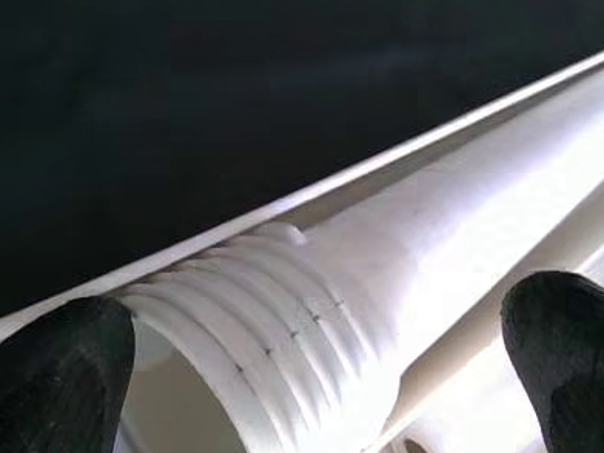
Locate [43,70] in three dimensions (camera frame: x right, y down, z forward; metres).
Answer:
(-0.065, -0.039, 0.155)

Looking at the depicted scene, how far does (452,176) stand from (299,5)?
89mm

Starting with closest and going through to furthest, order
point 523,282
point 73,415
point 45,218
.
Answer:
point 73,415 → point 523,282 → point 45,218

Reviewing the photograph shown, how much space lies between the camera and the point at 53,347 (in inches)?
2.98

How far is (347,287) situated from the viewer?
0.383 feet

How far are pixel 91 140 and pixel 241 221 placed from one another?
0.163 ft

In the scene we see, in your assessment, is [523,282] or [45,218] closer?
[523,282]

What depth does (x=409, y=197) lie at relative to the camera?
0.476 ft

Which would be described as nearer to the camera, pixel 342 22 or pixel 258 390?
pixel 258 390

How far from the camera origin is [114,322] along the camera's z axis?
91 millimetres

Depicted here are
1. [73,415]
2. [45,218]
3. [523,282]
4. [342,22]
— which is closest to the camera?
[73,415]

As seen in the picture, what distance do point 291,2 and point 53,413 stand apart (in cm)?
16.7

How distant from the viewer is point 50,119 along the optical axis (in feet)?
0.502

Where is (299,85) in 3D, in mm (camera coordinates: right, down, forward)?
(-1, -44, 199)

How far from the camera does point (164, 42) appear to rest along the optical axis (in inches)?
6.92

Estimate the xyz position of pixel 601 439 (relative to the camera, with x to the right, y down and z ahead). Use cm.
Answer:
(3.6, 2.6, 7.6)

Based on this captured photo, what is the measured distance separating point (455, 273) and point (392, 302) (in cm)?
2.3

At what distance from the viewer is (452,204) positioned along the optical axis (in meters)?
0.145

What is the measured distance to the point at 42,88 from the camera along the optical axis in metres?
0.154

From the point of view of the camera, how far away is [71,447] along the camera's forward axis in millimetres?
74

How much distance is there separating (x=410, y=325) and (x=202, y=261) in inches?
1.70

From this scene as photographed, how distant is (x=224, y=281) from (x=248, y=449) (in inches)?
1.11
